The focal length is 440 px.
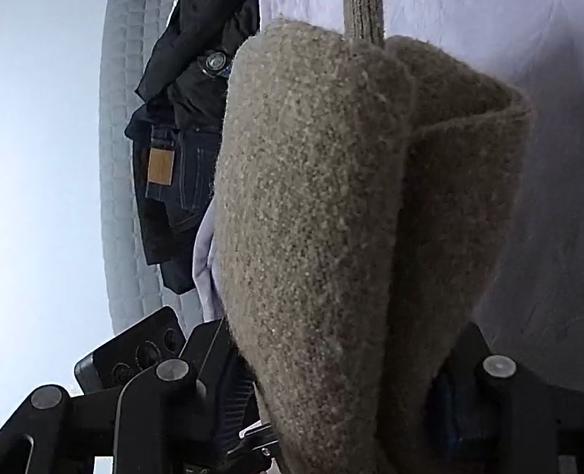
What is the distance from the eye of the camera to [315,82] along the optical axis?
0.07 meters

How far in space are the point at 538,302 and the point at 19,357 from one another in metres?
1.94

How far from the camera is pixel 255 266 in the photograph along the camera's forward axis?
0.09 metres

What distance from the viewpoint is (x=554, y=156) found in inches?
6.44

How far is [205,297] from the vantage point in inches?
44.01

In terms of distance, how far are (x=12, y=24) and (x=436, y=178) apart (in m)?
2.38

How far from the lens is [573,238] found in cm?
15.9

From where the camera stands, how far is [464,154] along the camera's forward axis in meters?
0.07

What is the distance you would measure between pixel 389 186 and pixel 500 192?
0.066 feet

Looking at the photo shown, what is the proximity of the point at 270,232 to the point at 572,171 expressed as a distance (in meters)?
0.14

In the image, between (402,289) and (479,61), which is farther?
(479,61)

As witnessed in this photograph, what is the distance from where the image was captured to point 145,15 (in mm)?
1552

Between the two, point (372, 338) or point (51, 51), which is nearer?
point (372, 338)

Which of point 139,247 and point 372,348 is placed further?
point 139,247

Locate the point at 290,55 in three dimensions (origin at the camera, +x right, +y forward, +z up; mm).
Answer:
(-1, 78, 35)

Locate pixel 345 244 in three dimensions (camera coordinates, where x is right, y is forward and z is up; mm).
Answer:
(8, 68, -1)

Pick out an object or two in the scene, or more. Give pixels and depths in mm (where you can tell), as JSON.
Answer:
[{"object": "grey mattress", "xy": [124, 147]}, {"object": "sweater", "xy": [343, 204], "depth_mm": 67}, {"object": "ribbed cuff", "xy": [362, 1], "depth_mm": 72}]

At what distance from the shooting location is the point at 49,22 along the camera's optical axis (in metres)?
1.71
